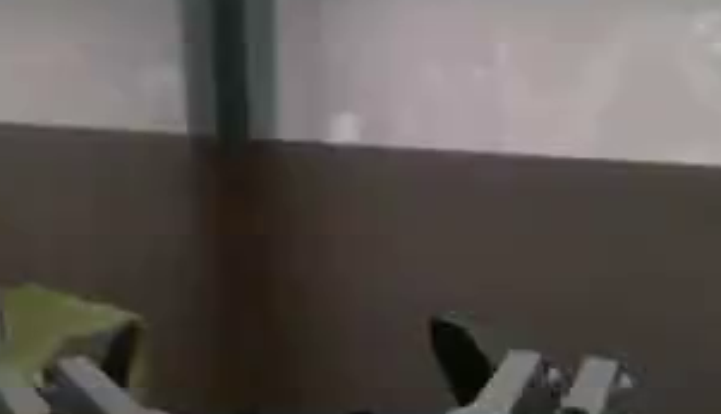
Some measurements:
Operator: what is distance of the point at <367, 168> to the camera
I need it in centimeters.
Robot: Roughly 59.3 centimeters
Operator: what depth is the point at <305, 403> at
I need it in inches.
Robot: Roughly 14.0 inches
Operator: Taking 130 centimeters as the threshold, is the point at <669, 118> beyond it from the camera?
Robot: No
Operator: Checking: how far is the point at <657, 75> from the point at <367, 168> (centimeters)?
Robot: Roughly 34.1 centimeters
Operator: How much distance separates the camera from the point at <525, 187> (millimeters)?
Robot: Roughly 566 millimeters
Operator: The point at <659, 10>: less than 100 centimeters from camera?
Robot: Yes
